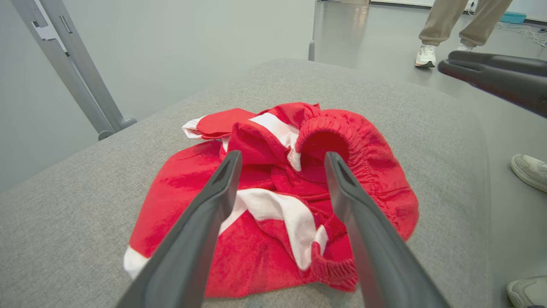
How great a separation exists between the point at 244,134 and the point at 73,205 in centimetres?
19.4

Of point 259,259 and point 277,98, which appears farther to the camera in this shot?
point 277,98

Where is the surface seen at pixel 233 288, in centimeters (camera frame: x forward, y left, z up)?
(14.0, 2.6, -9.6)

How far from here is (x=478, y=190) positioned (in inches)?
9.06

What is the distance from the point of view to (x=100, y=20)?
1.489 feet

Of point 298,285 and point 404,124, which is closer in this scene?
point 298,285

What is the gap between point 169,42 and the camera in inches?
23.21

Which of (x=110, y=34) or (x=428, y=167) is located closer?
(x=428, y=167)

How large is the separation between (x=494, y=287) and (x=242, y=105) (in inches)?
13.87

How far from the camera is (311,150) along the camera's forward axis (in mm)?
163

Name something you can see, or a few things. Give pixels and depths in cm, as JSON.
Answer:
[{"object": "garment", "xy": [273, 205], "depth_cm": 15.6}]

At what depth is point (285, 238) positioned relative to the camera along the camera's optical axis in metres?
0.152

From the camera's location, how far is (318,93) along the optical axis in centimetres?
37.6

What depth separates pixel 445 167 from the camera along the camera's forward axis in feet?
0.817

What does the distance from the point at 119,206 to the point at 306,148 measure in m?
0.187

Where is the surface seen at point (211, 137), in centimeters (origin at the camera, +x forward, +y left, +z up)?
(21.2, 6.2, 1.0)

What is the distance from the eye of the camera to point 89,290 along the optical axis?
0.472 ft

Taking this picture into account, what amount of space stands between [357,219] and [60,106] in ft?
2.127
